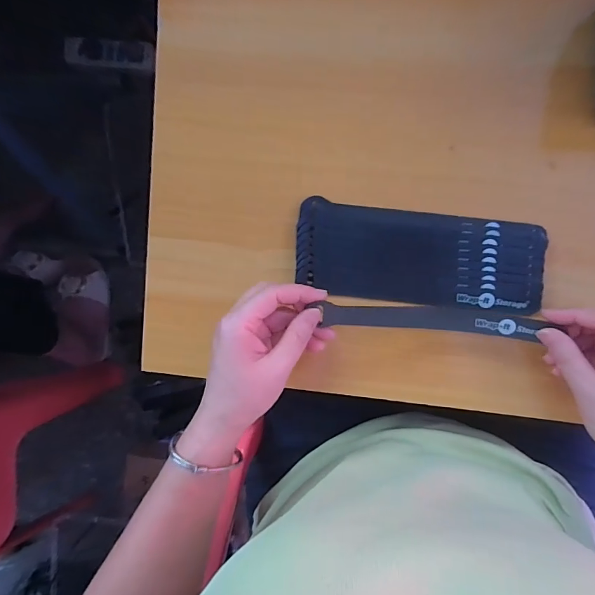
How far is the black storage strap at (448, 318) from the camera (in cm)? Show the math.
Edges: (321, 313), (557, 328)
Real size ≈ 19.0 cm
Apparent size = √((557 - 321)² + (328 - 313)²) = 236 px
Focal length ≈ 400 px
Distance from the camera = focal length × real size / apparent size = 400 × 19.0 / 236 = 32.2 cm
